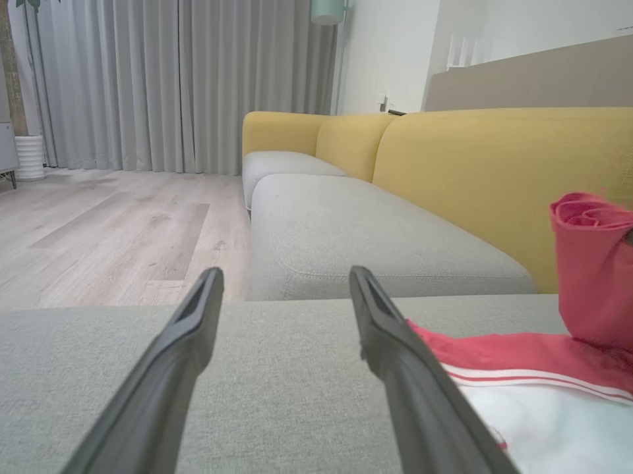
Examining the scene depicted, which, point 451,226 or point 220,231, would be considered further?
point 220,231

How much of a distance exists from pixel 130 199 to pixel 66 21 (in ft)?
6.846

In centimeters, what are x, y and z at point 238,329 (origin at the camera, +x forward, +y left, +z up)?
(32.9, 8.2, -9.8)

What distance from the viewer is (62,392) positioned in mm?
222

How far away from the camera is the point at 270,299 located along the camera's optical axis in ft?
2.007

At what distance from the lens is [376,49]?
8.049 ft

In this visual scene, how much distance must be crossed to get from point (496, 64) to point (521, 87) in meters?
0.188

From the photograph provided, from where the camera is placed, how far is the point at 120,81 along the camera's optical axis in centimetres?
300.4

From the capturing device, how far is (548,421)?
0.224 meters

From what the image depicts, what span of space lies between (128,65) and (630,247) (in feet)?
12.525

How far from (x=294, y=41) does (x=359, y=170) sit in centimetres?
224.6

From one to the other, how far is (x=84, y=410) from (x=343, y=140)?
2.055 meters

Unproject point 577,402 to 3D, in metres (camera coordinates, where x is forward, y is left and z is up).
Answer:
(0.240, -0.190, -0.121)

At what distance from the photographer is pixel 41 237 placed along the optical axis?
137.9cm

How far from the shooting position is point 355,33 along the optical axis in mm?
2876

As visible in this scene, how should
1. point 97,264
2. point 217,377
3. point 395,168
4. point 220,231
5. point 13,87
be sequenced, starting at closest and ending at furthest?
1. point 217,377
2. point 97,264
3. point 395,168
4. point 220,231
5. point 13,87

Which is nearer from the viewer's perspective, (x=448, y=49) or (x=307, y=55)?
(x=448, y=49)

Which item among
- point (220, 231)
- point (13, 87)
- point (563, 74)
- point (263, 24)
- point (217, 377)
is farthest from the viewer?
point (263, 24)

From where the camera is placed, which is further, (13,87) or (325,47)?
(325,47)

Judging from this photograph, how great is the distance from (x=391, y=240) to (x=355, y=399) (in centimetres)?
49.0

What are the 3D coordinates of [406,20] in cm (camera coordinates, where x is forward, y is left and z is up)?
(203.0, -54.0, 131.2)

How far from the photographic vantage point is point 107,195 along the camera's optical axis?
2.207 metres

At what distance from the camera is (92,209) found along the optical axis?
6.135 feet
